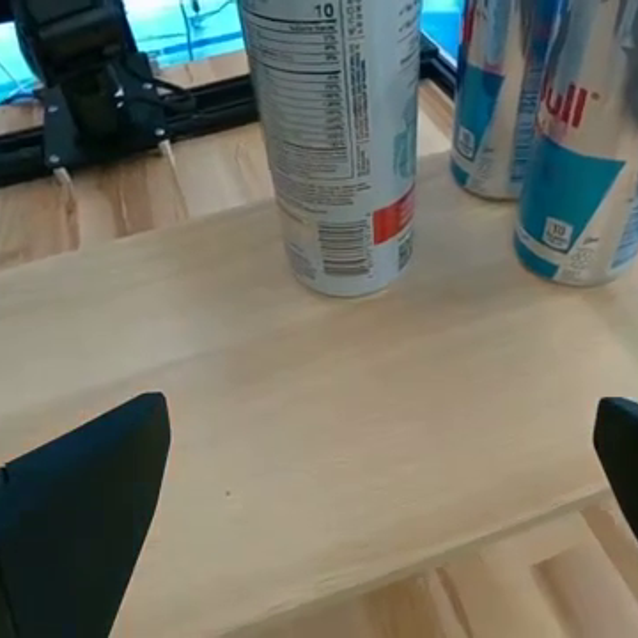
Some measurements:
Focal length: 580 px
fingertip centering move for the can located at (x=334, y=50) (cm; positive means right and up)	[-1.3, 7.0]
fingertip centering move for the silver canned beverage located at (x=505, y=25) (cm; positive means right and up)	[5.3, 8.5]
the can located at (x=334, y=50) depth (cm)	16.6
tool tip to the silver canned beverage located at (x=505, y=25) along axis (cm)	15.3
